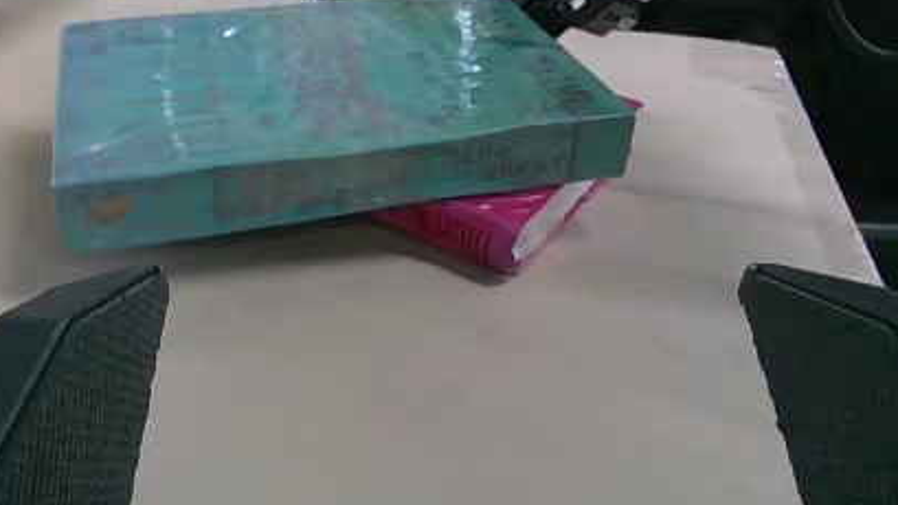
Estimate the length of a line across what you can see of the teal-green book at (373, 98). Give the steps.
Physical span ≈ 23.6 cm
Opposite edges: (56, 141), (589, 70)
Apparent span = √((589 - 56)² + (141 - 70)²) = 538 px
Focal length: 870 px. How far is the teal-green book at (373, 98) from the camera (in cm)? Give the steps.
Distance from the camera = focal length · physical span / apparent span = 870 · 23.6 / 538 = 38.2 cm
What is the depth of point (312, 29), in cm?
45.0
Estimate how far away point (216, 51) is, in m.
0.425
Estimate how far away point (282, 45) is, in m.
0.433
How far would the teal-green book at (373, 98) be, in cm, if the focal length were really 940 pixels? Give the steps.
Distance from the camera = focal length · physical span / apparent span = 940 · 23.6 / 538 = 41.2 cm
